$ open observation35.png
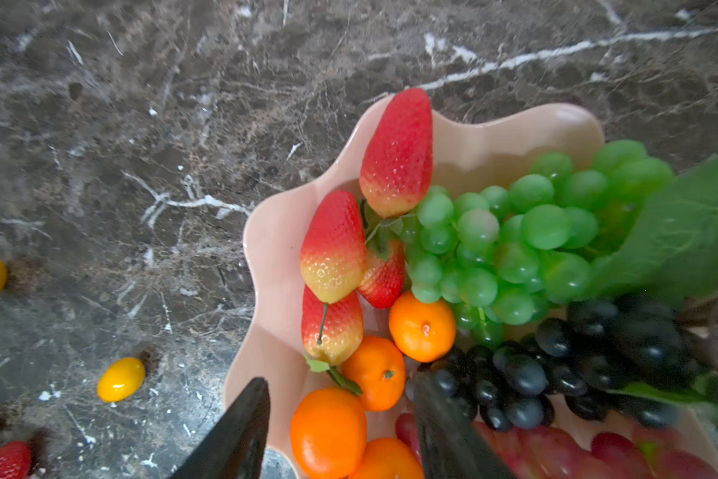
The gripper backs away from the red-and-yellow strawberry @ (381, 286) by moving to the left.
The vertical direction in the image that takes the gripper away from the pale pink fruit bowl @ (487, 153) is down.
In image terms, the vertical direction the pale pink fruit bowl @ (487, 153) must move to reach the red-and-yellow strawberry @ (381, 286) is down.
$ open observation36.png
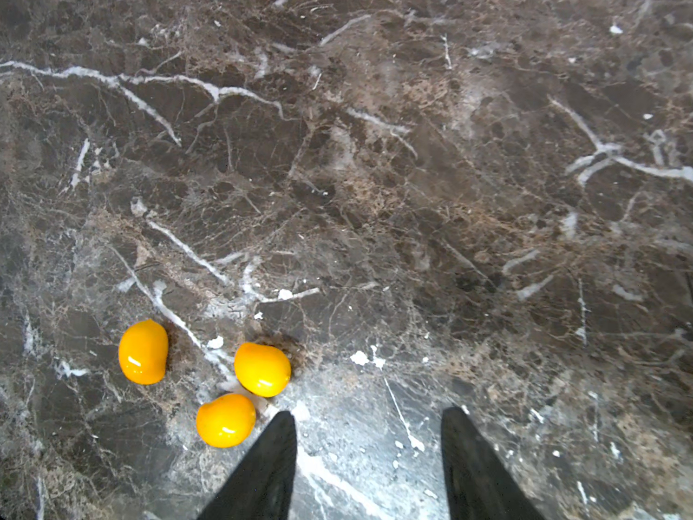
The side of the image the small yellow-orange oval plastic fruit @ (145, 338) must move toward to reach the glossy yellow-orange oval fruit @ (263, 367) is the right.
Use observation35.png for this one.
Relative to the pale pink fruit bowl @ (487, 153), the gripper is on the left.
